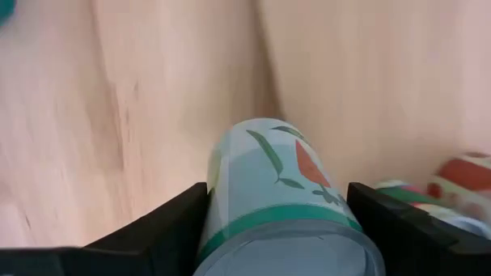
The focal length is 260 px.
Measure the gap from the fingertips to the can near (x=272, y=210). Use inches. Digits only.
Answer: 1.1
